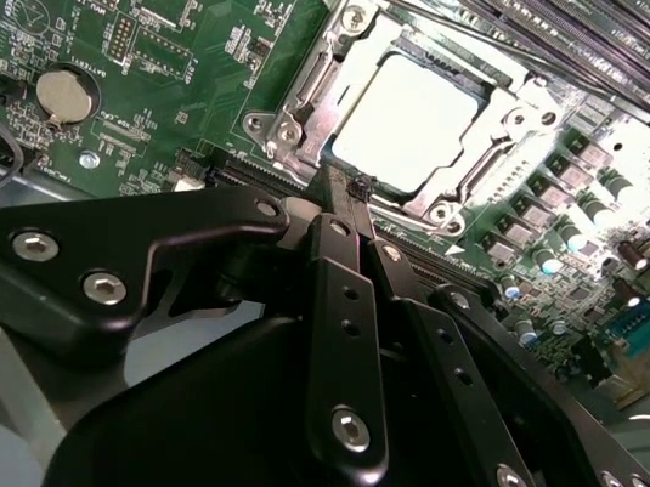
Operator: What's the spatial distance between the spot at pixel 304,11 and the spot at pixel 485,469 (m)?
Robot: approximately 0.144 metres
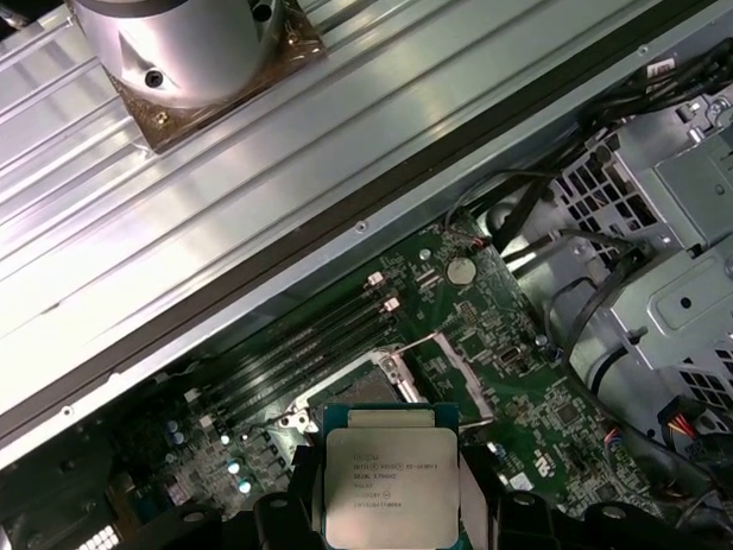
Operator: What's the spatial distance between the spot at pixel 244,290 and the spot at pixel 6,184 (m)?
Robot: approximately 0.312 metres
